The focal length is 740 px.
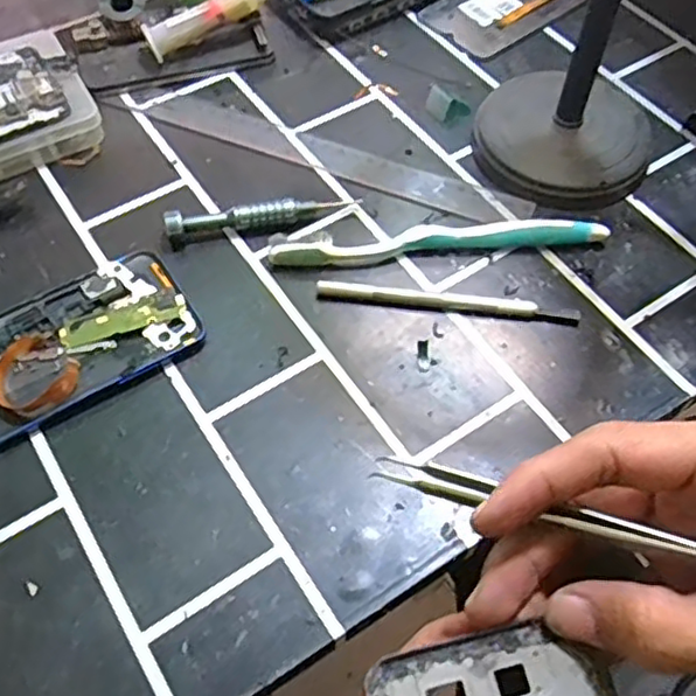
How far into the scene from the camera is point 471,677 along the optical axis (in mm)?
209

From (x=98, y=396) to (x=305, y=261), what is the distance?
0.129 metres

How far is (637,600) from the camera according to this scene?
20.0cm

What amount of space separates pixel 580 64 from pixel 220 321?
24.7cm

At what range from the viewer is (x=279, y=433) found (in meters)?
0.358

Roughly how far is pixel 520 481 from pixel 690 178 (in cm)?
31.7

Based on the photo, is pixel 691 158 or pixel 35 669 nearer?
pixel 35 669

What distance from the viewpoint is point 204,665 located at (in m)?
0.301

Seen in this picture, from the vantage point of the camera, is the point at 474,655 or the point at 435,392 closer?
the point at 474,655

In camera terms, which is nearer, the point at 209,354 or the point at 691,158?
the point at 209,354

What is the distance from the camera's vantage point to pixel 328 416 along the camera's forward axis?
0.362m

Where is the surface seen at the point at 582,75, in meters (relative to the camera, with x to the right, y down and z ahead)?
(0.132, -0.154, 0.417)

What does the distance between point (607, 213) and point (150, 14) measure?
1.112 feet

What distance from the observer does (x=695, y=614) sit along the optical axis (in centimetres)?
19.5

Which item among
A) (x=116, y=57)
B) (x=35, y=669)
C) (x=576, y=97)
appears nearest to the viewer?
(x=35, y=669)

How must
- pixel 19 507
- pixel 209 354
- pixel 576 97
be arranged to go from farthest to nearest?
pixel 576 97
pixel 209 354
pixel 19 507

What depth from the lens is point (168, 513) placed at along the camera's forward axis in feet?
1.100

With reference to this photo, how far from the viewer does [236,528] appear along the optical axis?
33.2 cm

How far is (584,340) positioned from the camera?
0.383m

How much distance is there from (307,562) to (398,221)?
20.4 centimetres

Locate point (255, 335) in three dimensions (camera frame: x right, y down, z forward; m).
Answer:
(-0.049, -0.006, 0.386)

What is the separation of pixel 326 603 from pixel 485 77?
14.08 inches

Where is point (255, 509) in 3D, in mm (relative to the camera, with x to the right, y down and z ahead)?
(-42, 74, 336)
